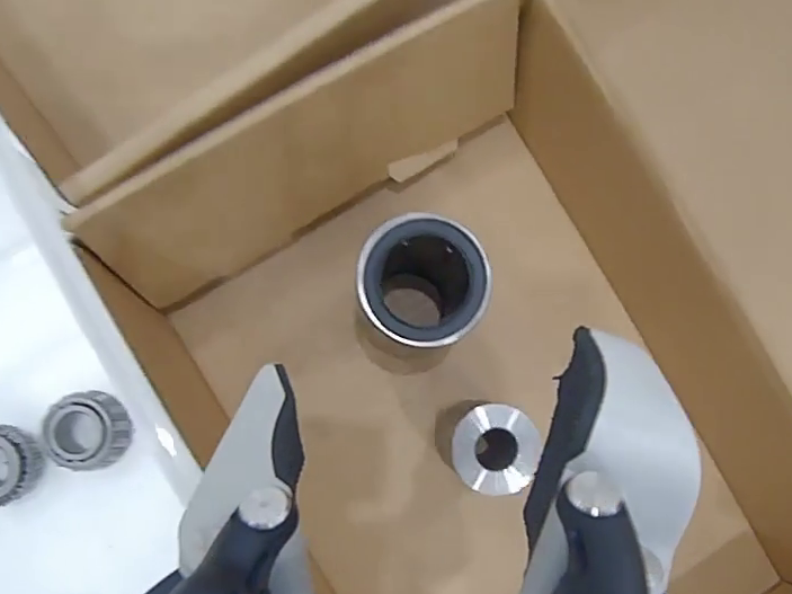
Edge to edge, the dark steel sleeve at column 423, row 276 spans 49 mm.
The camera is separated from the dark steel sleeve at column 423, row 276 by 243 mm.
The estimated distance from the dark steel sleeve at column 423, row 276 to the small silver bushing at column 500, row 449 is 84 mm.
In camera coordinates, the small silver bushing at column 500, row 449 has a depth of 222 mm.
